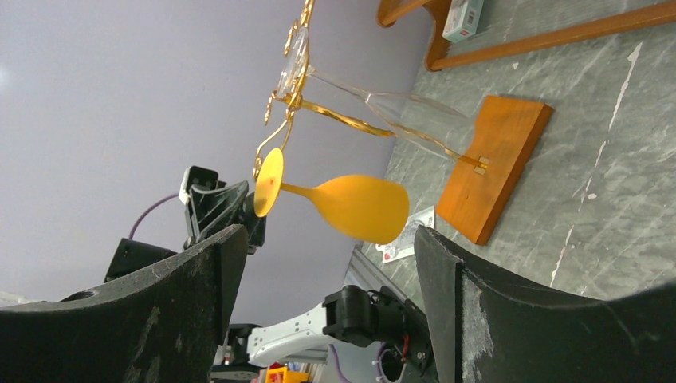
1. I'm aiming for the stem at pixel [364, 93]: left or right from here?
right
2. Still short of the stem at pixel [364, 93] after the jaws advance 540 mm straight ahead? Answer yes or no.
no
